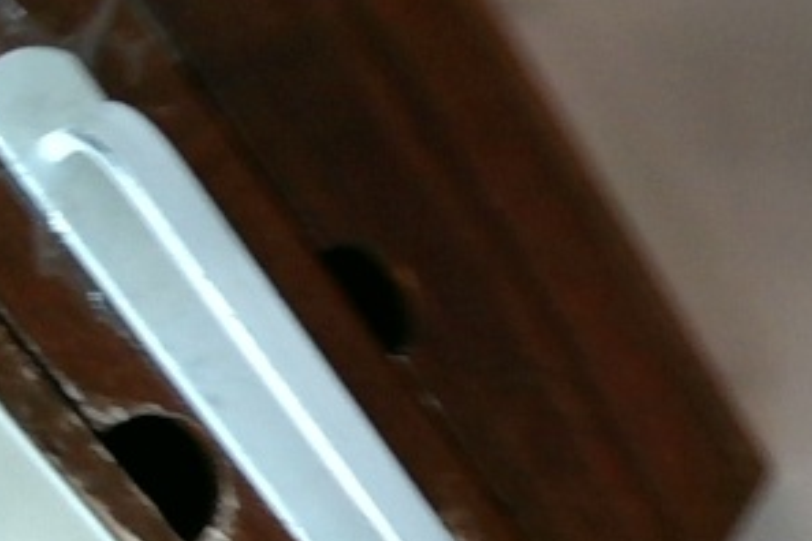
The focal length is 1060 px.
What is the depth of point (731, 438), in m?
0.450
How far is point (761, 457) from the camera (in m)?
0.462
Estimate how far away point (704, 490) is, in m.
0.432
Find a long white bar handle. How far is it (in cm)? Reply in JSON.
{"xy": [88, 159], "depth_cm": 26.0}
